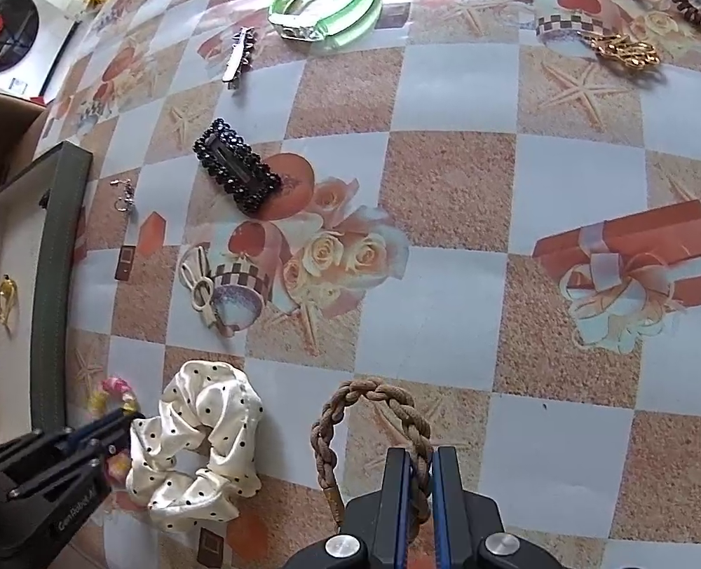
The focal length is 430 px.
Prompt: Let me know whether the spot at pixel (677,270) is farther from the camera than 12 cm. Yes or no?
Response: Yes

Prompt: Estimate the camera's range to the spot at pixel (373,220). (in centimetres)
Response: About 22 cm from the camera.

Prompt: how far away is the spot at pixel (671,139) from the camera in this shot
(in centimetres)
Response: Around 17 cm.

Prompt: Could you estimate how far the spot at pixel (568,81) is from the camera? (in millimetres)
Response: It's about 192 mm away.

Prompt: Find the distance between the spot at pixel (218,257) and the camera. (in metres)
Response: Close to 0.25 m.

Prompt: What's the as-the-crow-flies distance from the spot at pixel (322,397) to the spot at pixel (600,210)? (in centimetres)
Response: Roughly 16 cm.

